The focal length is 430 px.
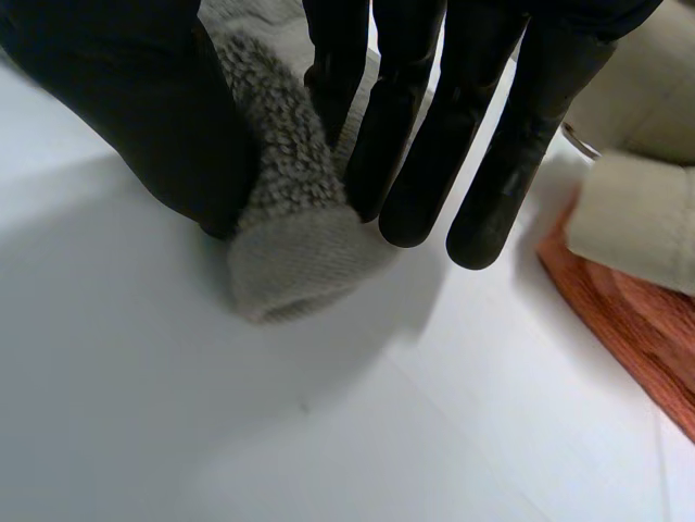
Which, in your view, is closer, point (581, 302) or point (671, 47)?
point (671, 47)

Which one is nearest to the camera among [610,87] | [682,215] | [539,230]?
[682,215]

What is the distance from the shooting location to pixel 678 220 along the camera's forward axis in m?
0.15

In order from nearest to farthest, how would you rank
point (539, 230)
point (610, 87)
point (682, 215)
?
point (682, 215), point (610, 87), point (539, 230)

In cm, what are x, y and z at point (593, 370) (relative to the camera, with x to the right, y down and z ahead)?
(10.7, 4.8, 18.3)

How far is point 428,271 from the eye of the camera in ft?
0.53

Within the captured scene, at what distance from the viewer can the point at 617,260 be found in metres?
0.16

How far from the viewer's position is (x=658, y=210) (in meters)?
0.15

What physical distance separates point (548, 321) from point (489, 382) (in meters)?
0.06

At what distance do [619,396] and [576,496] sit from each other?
2.32 inches

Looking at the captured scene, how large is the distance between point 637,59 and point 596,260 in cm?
7.9

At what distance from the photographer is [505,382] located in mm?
149

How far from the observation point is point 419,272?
159 millimetres

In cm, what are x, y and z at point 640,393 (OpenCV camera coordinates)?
(13.4, 6.1, 19.1)

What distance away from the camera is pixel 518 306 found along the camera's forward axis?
17.9 centimetres

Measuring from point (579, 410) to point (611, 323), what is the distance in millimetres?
52

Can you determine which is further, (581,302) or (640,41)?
(581,302)

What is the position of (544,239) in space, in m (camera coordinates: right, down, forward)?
(0.108, -0.010, 0.230)

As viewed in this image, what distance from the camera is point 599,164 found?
17.0cm

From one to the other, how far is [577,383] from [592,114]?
0.12 metres

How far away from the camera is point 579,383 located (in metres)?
0.17

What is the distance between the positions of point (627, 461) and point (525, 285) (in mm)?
76

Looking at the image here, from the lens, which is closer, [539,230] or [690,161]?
[690,161]
